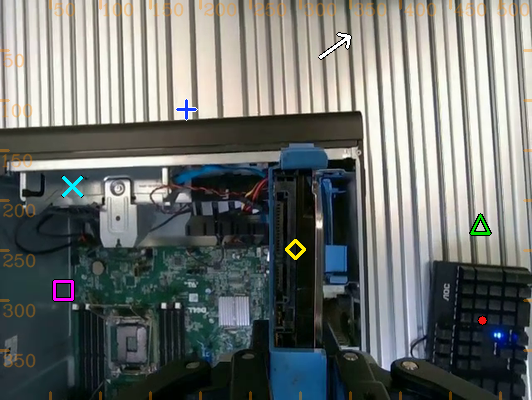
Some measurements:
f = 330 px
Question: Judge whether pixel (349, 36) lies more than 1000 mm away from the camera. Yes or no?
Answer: No

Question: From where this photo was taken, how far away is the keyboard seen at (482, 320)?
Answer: ~439 mm

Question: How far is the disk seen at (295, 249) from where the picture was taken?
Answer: ~119 mm

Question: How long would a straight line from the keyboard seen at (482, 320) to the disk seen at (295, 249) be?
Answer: ~451 mm

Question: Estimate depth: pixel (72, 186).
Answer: ~414 mm

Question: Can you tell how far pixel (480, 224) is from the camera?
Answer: ~481 mm

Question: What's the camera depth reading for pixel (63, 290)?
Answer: ~477 mm

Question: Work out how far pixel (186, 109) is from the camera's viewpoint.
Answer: ~508 mm

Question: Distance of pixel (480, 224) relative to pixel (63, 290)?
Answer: ~624 mm

